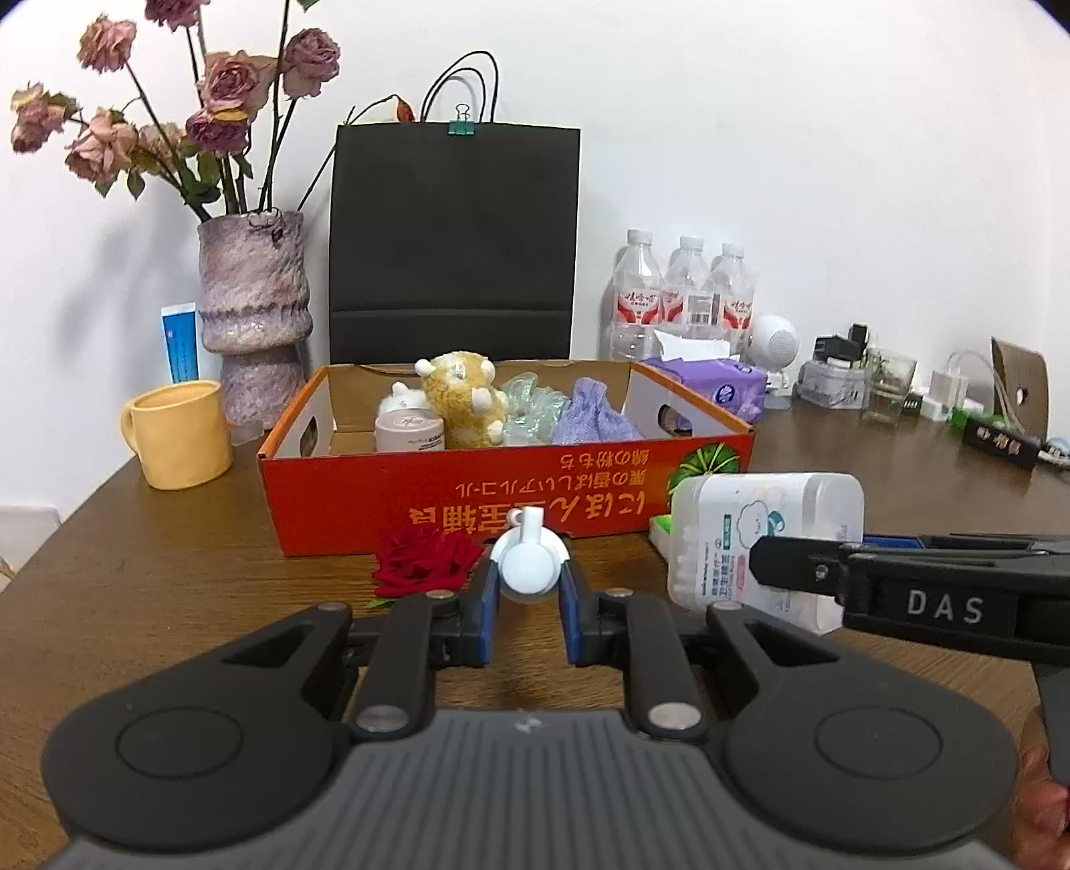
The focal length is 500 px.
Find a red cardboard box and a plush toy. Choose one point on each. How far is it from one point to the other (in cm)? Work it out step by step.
Red cardboard box: pixel (336, 494), depth ~ 27.8 cm
Plush toy: pixel (459, 379), depth ~ 36.9 cm
Difference across the image ~ 9.9 cm
Depth difference = 36.9 - 27.8 = 9.1 cm
Total distance = sqrt(difference across the image**2 + depth difference**2) = sqrt(9.9**2 + 9.1**2) = 13.4 cm
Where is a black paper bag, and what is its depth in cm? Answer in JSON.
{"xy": [451, 233], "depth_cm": 46.3}
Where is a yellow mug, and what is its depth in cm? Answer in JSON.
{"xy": [176, 427], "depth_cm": 34.6}
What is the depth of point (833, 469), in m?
0.460
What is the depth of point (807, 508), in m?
0.165
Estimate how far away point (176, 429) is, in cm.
34.7
